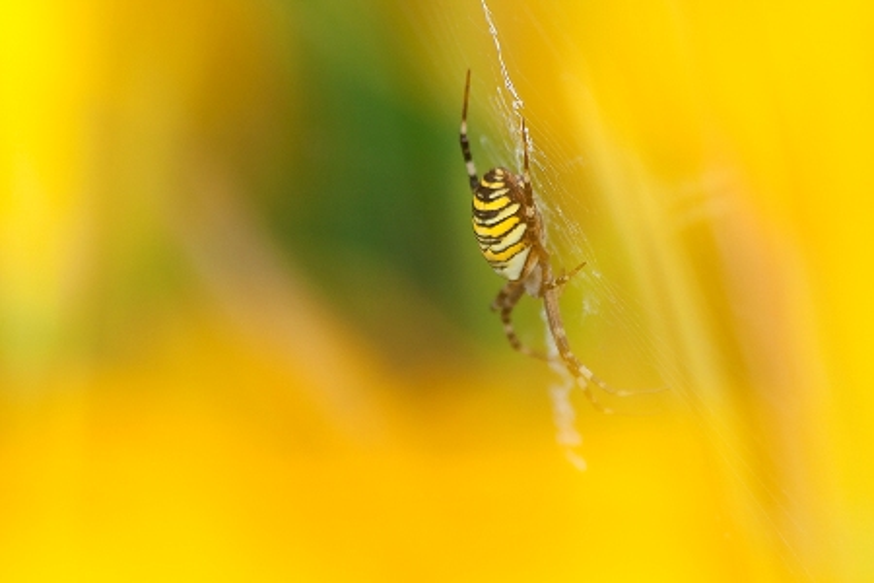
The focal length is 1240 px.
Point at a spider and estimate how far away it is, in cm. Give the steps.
Position in the image: (519, 253)
Edges: (469, 70), (601, 409)
Apparent size = √((601 - 469)² + (409 - 70)²) = 364 px
Real size ≈ 3.6 cm
Distance = focal length × real size / apparent size = 1240 × 3.6 / 364 = 12.3 cm
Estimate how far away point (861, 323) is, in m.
0.115
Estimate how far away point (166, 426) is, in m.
0.131
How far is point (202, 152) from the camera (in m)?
0.135
